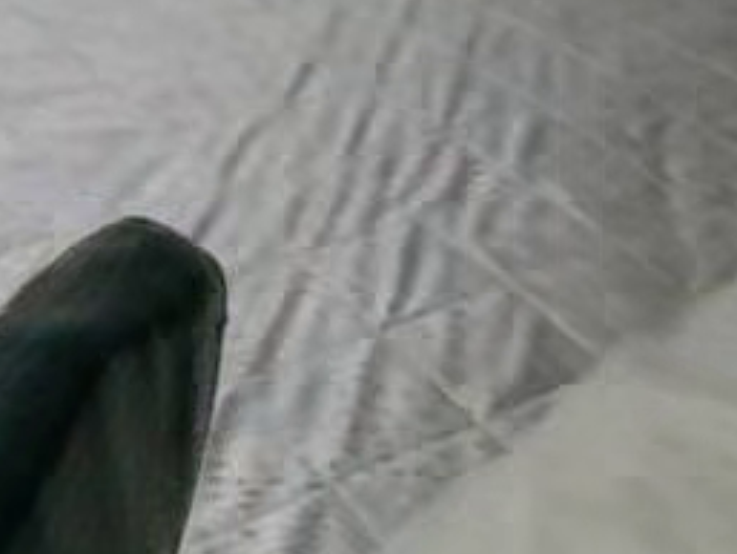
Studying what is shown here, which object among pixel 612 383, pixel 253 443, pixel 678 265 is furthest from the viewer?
pixel 678 265

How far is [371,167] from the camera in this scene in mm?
849

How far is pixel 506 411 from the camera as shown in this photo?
25.29 inches

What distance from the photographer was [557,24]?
1057 millimetres

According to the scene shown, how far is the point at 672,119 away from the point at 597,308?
0.863ft

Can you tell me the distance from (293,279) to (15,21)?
1.507ft

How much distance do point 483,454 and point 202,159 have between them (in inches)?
13.81

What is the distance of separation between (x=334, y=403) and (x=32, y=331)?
57.6 cm

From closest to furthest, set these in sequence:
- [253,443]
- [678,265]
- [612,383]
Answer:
1. [612,383]
2. [253,443]
3. [678,265]

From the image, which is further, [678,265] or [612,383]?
[678,265]

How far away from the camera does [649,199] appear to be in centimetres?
81.9

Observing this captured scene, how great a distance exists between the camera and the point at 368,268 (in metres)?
0.751

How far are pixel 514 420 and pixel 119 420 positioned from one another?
573 millimetres

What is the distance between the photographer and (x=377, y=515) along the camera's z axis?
0.585 meters

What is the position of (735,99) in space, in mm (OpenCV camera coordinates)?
(307, -148, 938)

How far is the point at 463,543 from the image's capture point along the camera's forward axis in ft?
1.331

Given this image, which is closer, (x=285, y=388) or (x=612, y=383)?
(x=612, y=383)

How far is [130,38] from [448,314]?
1.505ft

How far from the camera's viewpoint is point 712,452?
401 millimetres

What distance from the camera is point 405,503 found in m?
0.590

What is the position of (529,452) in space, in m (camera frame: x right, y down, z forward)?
(0.063, 0.067, 0.447)

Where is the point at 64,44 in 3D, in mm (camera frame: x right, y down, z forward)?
(-252, -196, 1011)
